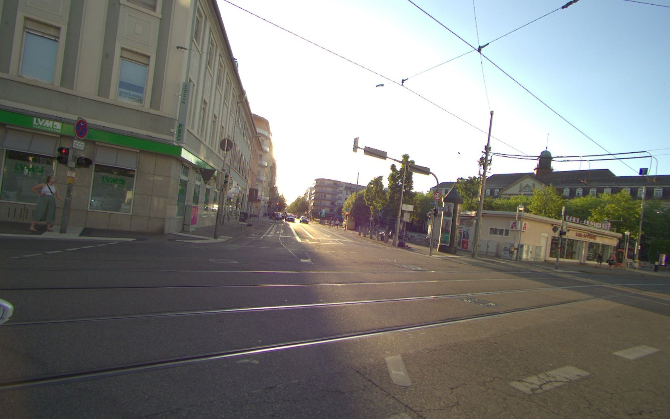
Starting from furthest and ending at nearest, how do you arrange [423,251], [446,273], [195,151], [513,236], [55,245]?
[513,236] → [423,251] → [195,151] → [446,273] → [55,245]

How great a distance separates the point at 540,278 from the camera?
16.6 meters

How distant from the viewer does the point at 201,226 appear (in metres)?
21.7

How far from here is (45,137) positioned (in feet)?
40.9

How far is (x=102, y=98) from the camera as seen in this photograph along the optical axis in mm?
13404

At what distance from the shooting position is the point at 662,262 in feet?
181

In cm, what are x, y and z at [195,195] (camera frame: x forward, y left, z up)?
(2022, 829, 130)

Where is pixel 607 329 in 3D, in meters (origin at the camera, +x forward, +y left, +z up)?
(7.14, -5.62, -2.20)

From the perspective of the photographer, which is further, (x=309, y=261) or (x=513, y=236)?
(x=513, y=236)

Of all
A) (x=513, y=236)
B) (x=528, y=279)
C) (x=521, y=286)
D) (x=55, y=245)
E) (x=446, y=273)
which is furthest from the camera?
(x=513, y=236)

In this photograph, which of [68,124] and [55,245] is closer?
[55,245]

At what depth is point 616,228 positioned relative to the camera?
46759 millimetres

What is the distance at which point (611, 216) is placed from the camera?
48.2 meters

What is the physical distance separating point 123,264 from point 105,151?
7.78 metres

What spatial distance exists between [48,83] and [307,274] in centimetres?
1218

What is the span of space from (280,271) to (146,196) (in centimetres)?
842

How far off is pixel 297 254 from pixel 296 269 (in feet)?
14.6

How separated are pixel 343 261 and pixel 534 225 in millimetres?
24960

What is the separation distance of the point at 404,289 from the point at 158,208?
439 inches

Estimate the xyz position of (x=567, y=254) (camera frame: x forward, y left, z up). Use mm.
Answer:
(36382, -24369, -3551)

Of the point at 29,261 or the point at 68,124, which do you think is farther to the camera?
the point at 68,124

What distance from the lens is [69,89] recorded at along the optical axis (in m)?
12.8

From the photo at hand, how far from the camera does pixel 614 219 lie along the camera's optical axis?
4556 centimetres
